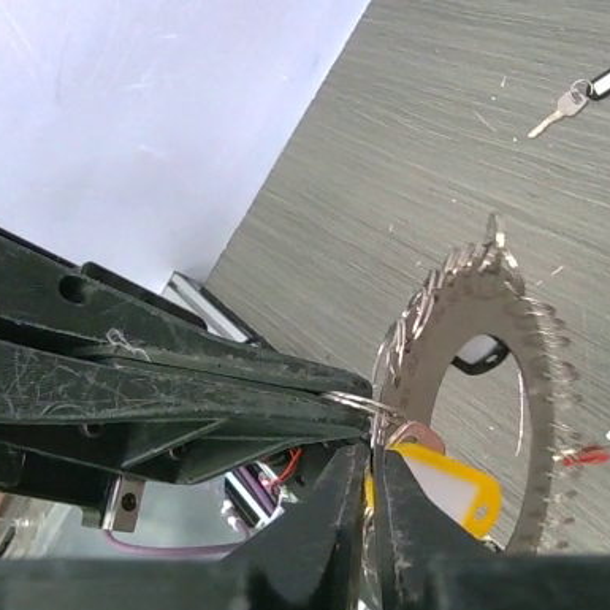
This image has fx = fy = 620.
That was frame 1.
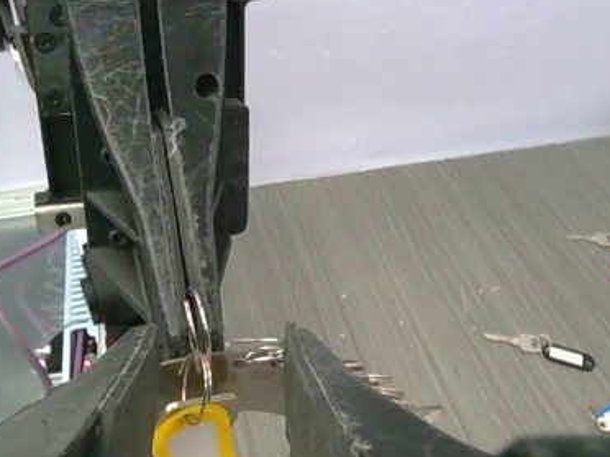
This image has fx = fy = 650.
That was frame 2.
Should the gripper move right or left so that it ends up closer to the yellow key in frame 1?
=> Right.
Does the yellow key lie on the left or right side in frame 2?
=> Left.
